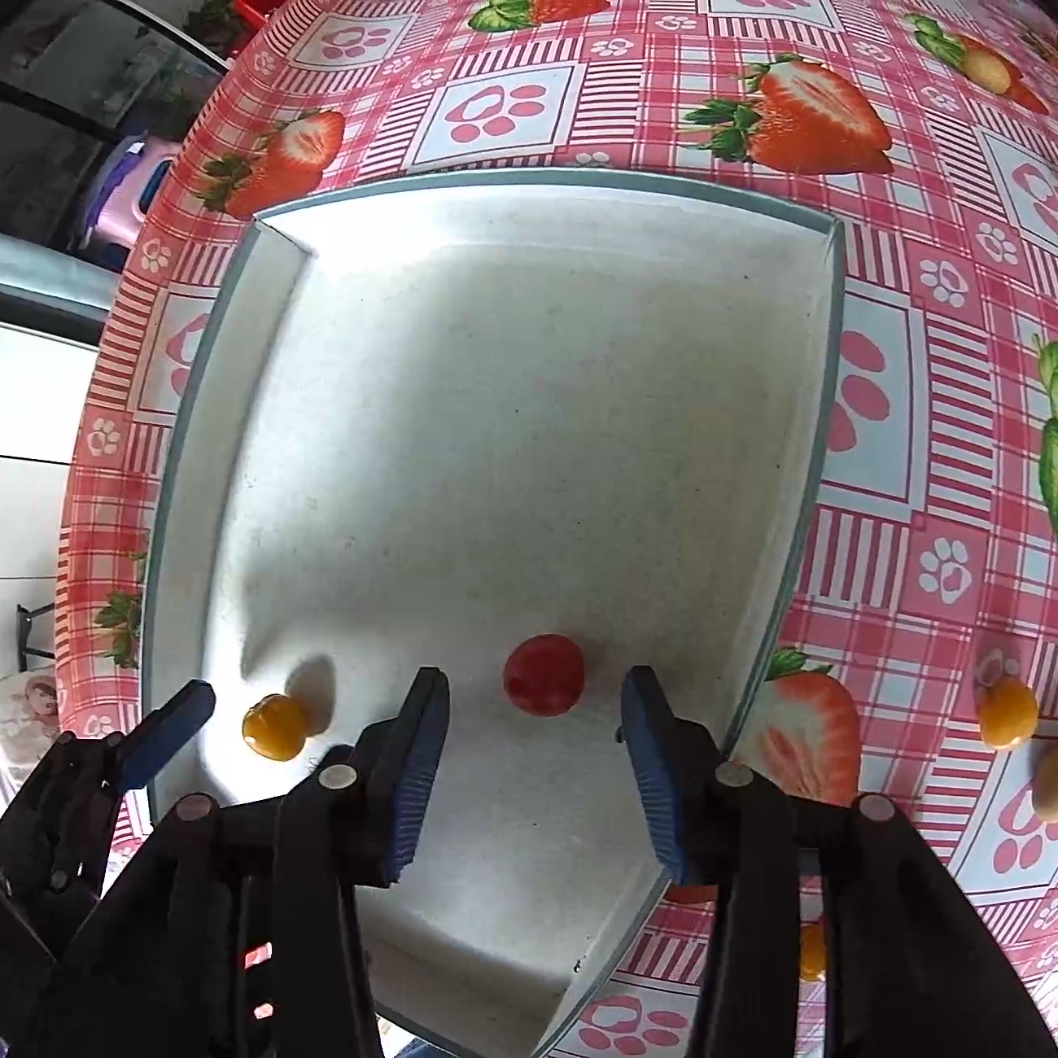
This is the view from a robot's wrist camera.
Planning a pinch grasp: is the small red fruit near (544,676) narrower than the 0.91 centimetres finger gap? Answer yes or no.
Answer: no
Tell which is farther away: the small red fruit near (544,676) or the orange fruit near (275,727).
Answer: orange fruit
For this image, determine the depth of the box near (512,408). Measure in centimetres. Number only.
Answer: 14.3
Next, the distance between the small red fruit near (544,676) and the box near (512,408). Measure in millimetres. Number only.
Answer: 77
